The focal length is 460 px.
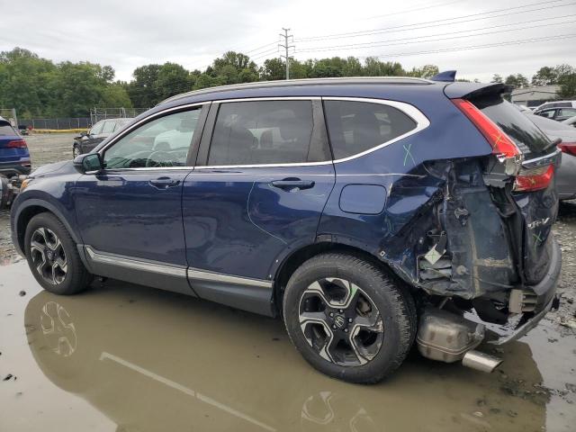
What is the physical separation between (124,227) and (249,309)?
1315 mm

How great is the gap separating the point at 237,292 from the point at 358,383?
3.39ft

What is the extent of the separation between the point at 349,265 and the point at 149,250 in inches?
68.2

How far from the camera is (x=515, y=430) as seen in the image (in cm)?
251

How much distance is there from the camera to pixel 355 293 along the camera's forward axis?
2803mm

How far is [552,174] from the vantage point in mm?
2855

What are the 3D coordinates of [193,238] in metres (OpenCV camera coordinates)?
(-0.70, 0.16, 3.41)

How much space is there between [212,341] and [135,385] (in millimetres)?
713

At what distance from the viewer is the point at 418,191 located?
2584 mm

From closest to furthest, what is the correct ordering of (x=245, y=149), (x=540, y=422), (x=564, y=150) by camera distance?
(x=540, y=422), (x=245, y=149), (x=564, y=150)

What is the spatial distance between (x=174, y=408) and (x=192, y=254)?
110 cm

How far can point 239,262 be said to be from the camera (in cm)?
323

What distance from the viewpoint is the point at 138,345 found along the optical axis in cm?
354

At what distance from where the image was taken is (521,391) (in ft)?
9.38

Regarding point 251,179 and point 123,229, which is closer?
point 251,179

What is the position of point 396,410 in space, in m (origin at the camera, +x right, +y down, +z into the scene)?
(0.64, 1.15, 2.71)

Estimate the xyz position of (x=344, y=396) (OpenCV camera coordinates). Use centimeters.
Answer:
(35, 112, 285)

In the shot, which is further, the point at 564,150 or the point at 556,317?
the point at 564,150

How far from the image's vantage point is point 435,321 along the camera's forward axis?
2729 millimetres

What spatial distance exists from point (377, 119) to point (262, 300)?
4.69 feet

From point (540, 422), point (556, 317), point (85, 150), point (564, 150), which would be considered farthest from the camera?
point (85, 150)

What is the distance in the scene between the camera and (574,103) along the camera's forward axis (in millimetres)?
25594

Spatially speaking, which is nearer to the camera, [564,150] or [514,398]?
[514,398]
